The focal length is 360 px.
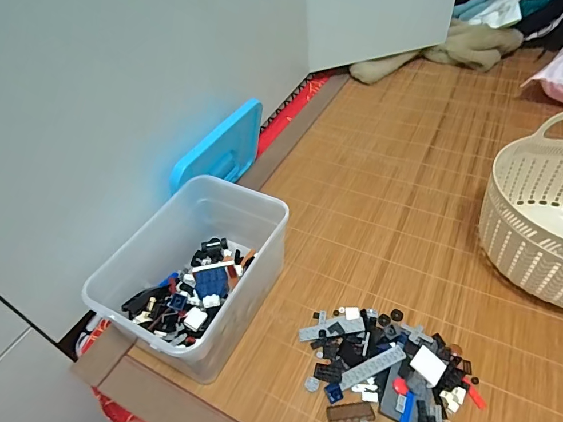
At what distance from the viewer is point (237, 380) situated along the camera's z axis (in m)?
0.421

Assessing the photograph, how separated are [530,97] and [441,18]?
0.301 meters

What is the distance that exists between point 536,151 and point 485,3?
0.549 m

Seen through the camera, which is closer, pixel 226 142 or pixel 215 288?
pixel 215 288

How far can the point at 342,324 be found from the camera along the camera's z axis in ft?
1.455

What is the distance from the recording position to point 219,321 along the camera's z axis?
36.4cm

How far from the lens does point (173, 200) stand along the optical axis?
0.468 meters

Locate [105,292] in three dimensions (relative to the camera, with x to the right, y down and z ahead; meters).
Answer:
(-0.200, 0.093, 0.415)

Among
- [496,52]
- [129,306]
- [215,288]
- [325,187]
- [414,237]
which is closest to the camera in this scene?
[215,288]

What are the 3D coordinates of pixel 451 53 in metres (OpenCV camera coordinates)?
(0.428, -0.398, 0.918)

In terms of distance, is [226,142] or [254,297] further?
[226,142]

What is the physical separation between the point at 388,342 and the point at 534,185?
345mm

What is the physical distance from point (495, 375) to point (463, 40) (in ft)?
2.643

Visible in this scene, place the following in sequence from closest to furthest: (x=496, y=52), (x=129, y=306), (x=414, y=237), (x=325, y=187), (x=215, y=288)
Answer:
(x=215, y=288) < (x=129, y=306) < (x=414, y=237) < (x=325, y=187) < (x=496, y=52)

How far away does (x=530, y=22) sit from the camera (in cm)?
87.8

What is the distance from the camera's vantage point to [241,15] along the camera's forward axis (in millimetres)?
542

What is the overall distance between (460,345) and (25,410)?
0.493m

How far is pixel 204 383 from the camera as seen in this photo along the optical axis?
0.420 m

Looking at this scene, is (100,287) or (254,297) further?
(254,297)

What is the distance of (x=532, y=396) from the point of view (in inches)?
15.08

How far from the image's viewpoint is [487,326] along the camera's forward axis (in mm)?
442

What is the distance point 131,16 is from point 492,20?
85.4 cm

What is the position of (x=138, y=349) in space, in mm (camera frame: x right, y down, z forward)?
(-178, 173, 457)
